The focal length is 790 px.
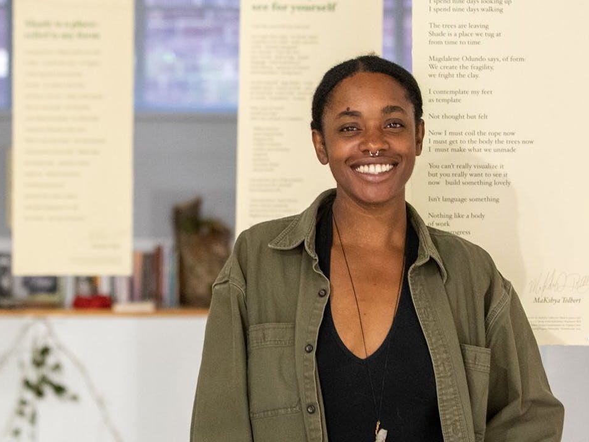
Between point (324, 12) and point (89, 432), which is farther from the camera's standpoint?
point (89, 432)

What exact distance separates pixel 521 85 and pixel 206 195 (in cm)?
477

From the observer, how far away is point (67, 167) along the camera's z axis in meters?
2.38

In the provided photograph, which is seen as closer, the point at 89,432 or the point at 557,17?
the point at 557,17

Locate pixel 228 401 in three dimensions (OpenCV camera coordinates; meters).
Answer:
(-0.13, 0.35, 1.53)

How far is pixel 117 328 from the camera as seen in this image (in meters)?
3.45

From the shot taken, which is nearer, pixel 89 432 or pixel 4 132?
pixel 89 432

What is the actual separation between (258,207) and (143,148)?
4666 millimetres

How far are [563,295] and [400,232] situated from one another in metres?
0.71

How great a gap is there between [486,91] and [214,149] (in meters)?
4.80

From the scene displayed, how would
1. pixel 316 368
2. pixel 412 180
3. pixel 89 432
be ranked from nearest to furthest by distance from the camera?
1. pixel 316 368
2. pixel 412 180
3. pixel 89 432

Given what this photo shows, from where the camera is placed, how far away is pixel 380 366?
1.54 meters

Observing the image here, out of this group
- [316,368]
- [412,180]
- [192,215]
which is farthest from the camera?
[192,215]

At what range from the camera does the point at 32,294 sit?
579cm

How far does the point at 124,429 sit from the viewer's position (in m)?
3.38

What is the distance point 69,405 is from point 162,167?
11.8 feet

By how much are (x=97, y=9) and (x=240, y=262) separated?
3.72 feet

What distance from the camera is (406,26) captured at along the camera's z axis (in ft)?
22.4

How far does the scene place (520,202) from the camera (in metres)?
2.18

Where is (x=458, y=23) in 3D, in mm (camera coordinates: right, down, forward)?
(450, -543, 2183)

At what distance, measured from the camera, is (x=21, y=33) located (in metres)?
2.36

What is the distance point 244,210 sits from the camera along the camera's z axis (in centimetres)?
226

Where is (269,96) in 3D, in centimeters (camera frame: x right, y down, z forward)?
(-7, -35, 226)
